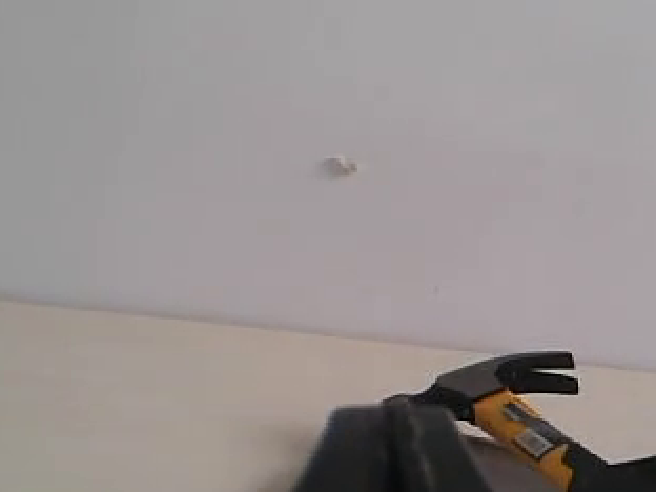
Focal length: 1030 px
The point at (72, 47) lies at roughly 64.0 centimeters from the camera.
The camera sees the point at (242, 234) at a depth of 70.1 centimeters.
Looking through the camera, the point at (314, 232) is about 70.6 centimeters away.
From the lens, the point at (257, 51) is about 65.3 centimeters away.
